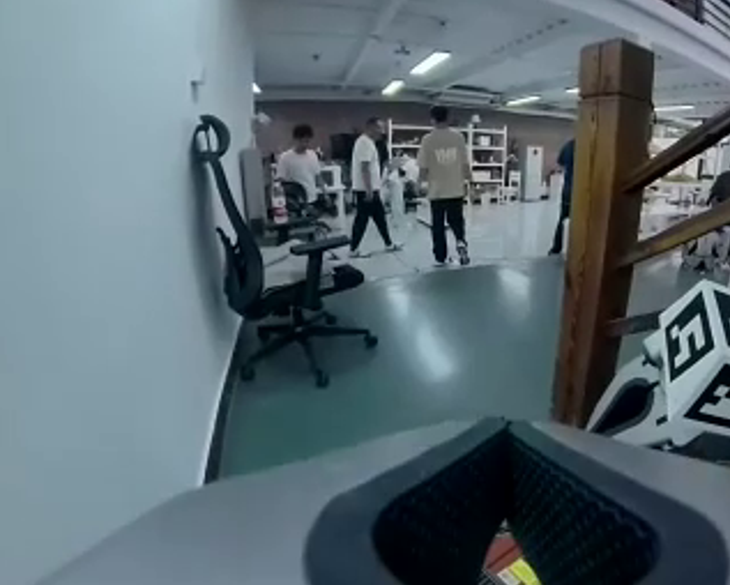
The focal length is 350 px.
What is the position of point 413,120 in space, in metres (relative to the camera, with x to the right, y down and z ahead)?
(0.690, -2.961, 5.660)

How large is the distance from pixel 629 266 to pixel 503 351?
99.9 centimetres

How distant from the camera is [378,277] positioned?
3124mm

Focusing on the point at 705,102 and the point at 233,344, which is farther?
the point at 705,102

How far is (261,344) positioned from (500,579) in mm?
1788

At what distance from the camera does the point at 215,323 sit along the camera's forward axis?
1630 millimetres

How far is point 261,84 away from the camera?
18.134 ft

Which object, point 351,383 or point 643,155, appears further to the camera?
point 351,383

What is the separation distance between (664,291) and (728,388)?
9.155 ft

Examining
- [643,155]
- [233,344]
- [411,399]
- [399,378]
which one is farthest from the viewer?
[233,344]

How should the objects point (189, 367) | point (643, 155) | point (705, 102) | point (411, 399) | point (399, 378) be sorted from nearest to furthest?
point (643, 155), point (189, 367), point (411, 399), point (399, 378), point (705, 102)

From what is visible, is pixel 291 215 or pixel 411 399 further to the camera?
pixel 291 215

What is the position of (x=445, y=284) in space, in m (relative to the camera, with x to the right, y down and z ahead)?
(0.621, -0.060, 2.720)

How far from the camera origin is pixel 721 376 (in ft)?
0.434

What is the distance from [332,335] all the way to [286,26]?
3.630 meters

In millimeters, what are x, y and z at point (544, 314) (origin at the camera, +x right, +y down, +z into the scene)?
(1121, 161, 2022)

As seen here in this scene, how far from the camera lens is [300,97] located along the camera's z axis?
17.895ft

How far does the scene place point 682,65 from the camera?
2507 millimetres

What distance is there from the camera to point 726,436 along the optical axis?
0.498ft

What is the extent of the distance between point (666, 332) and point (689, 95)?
5778mm

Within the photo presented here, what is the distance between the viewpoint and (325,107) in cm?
560.9

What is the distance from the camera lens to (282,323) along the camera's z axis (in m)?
1.978

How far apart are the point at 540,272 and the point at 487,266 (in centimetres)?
49.5
